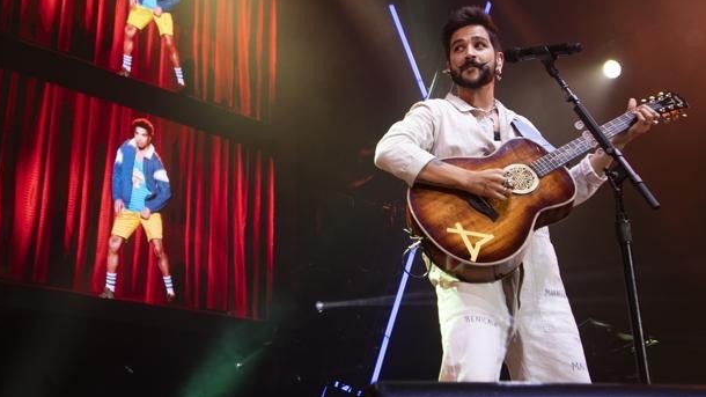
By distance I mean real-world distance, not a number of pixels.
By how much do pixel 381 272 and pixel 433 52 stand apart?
7.38 ft

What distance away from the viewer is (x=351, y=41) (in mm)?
7978

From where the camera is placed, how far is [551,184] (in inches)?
105

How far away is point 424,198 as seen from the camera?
100 inches

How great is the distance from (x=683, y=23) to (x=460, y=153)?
493 centimetres

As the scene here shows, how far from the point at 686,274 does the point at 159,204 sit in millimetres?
5180

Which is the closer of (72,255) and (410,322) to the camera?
(72,255)

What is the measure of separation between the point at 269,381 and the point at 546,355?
5.06 m

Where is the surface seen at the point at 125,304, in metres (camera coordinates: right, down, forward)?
(-1.82, 0.85, 6.18)

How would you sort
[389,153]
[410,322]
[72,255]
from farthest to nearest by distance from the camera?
[410,322]
[72,255]
[389,153]

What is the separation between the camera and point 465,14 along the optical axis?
9.79 ft

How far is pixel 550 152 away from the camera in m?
2.78

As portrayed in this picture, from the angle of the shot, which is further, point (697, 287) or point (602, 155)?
point (697, 287)

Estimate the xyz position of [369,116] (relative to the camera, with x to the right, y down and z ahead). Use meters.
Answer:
(0.18, -0.86, 8.09)

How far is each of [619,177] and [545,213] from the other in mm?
377

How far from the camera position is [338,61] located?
26.4 ft

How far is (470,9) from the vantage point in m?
2.98

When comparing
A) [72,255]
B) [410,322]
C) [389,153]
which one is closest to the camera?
[389,153]

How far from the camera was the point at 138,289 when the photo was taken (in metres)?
6.32

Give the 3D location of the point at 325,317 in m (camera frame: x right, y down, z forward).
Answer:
(-0.25, 1.10, 7.10)

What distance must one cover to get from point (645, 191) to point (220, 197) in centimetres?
500

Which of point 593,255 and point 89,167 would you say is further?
point 593,255

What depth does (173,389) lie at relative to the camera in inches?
273
